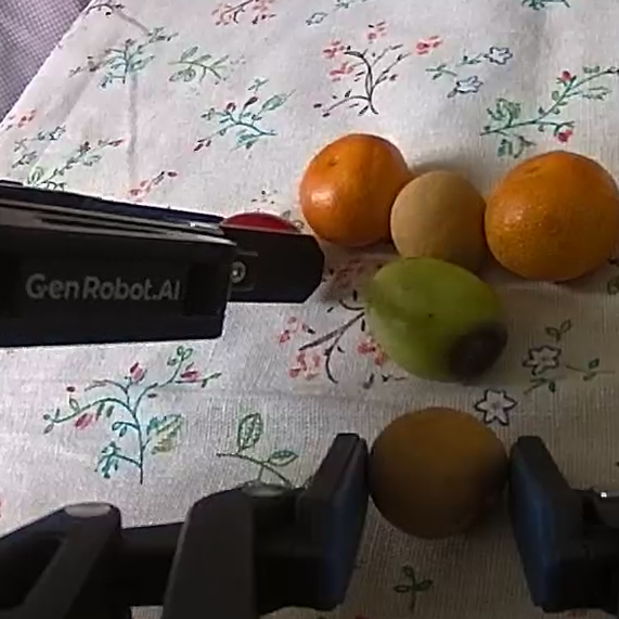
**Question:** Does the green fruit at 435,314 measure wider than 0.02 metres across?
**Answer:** Yes.

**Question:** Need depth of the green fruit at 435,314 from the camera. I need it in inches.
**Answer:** About 7.1 inches.

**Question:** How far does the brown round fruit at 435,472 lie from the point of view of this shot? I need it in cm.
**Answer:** About 13.4 centimetres.

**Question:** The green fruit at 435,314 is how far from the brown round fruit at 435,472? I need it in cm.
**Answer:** About 5.2 centimetres.

